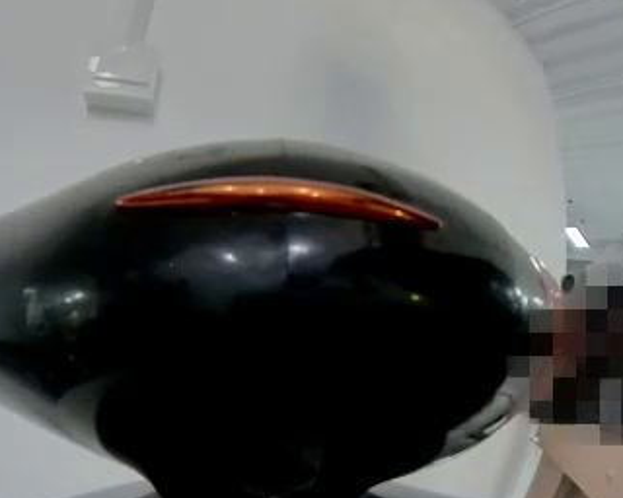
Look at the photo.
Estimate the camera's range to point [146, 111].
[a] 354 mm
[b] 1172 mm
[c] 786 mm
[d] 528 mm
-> a
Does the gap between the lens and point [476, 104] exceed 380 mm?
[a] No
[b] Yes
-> b
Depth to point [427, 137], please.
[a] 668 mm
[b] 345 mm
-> a
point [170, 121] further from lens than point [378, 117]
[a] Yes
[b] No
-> b
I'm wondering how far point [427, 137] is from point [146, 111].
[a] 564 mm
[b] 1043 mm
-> a
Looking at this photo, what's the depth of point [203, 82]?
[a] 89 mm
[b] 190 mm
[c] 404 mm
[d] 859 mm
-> c
